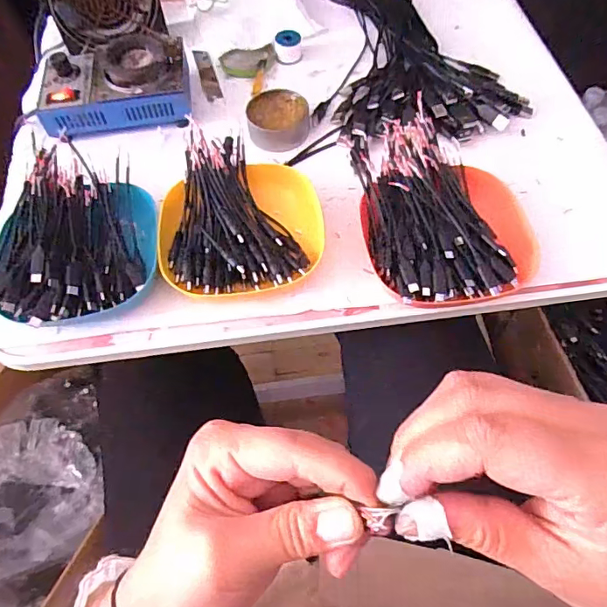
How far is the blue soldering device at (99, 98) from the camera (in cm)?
52.0
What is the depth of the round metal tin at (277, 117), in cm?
51.5
